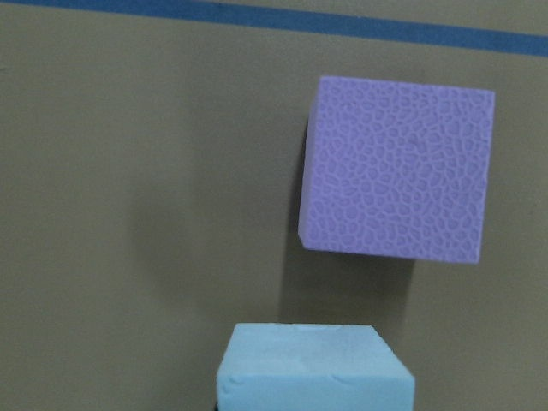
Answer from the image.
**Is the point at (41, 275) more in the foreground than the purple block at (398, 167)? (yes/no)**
no

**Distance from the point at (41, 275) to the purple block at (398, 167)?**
roughly 18.0 centimeters

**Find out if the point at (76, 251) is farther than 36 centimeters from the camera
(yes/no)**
no

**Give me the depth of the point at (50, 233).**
roughly 20.0 centimeters

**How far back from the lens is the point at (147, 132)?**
roughly 19.7 centimeters

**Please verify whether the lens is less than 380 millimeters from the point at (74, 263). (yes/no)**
yes

